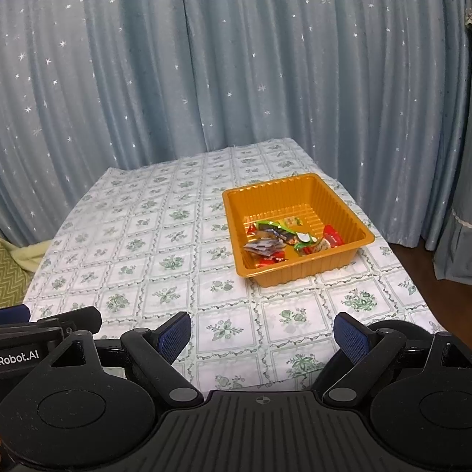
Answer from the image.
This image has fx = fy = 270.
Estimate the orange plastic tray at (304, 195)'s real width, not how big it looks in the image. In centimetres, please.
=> 21.2 centimetres
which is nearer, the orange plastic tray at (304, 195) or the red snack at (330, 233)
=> the red snack
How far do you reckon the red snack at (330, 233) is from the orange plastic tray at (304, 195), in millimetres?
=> 192 millimetres
